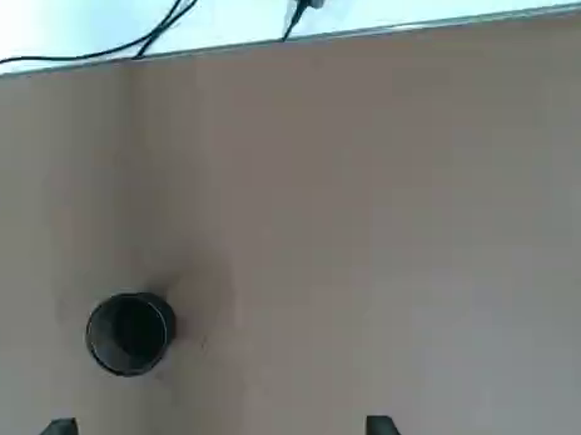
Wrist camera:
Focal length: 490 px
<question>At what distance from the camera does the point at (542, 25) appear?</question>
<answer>approx. 0.691 m</answer>
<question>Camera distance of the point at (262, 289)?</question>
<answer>approx. 0.619 m</answer>
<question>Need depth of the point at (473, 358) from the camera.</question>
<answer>approx. 0.632 m</answer>
